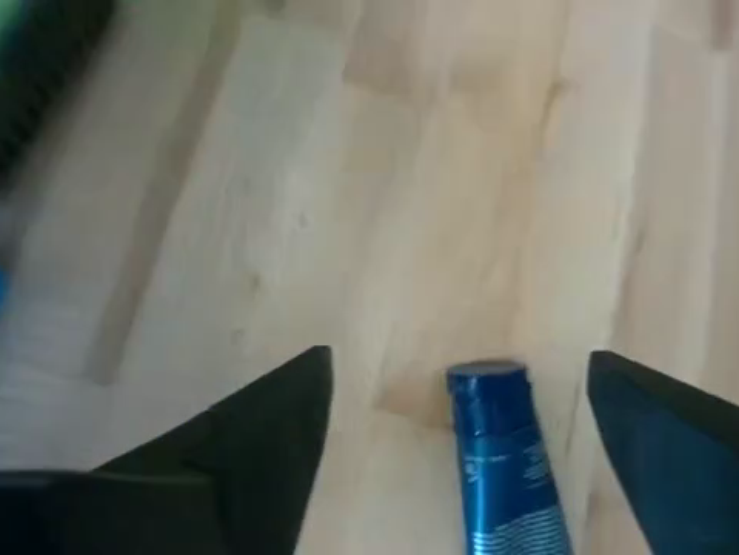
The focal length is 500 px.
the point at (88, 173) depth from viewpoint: 0.208 m
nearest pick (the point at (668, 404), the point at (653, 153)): the point at (668, 404)
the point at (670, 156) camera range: 0.256 m
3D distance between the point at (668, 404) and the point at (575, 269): 0.166 m
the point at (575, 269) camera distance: 0.231 m
